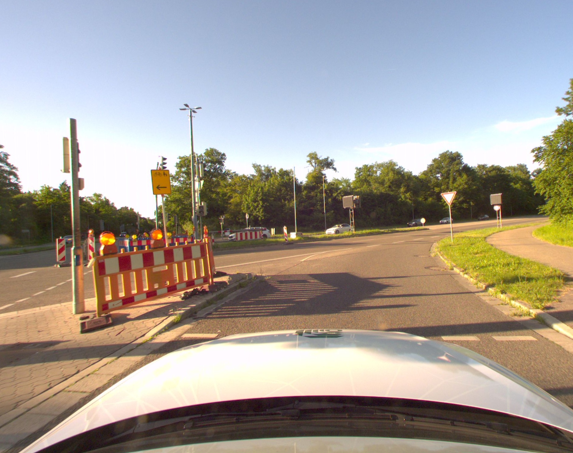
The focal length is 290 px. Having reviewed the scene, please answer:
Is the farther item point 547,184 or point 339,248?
point 547,184

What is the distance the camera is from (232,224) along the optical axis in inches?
2142

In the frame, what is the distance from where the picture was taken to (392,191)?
250 ft

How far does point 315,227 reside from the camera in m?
53.6

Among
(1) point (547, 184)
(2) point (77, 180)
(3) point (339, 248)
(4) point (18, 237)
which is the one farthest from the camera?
(4) point (18, 237)

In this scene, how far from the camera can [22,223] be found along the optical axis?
269ft

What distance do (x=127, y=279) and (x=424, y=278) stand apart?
8663 mm

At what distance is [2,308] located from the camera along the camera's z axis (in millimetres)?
6485

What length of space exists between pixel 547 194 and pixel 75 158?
24844mm

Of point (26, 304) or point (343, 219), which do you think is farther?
point (343, 219)

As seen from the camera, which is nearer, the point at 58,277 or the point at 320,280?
the point at 320,280

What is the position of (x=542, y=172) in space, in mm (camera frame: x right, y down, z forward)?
(19287, -4009, 19892)

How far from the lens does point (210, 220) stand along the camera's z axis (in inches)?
2286

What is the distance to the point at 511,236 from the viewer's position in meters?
16.4

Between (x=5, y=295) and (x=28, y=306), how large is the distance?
2304 mm

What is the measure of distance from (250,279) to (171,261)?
229 cm

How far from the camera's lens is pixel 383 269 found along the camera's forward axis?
8.56 m

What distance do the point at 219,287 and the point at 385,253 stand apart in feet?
28.3

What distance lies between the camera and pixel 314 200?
5725 centimetres

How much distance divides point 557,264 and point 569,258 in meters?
1.08

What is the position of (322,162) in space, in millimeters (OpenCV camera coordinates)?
(9649, -16592, 75029)

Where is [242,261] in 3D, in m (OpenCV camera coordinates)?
(-1.72, 1.42, 12.14)

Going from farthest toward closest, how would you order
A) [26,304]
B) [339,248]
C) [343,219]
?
[343,219] → [339,248] → [26,304]
